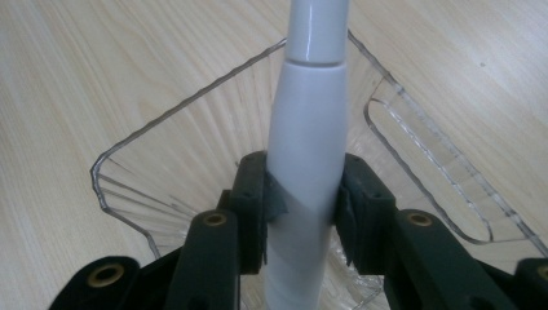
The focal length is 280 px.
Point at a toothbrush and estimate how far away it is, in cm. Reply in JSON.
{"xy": [306, 138], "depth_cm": 8.1}
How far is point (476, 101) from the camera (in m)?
0.213
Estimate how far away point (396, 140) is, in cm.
20.2
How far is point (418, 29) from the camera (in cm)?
23.7
